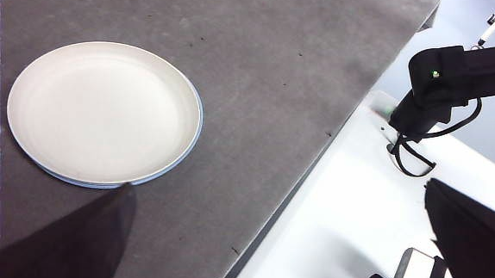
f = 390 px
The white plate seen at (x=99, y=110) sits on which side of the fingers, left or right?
left
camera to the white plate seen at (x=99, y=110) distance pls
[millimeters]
482 millimeters
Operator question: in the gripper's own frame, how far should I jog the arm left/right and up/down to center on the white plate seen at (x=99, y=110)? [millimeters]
left 225 millimeters; down 113 millimeters
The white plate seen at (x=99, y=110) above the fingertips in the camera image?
yes
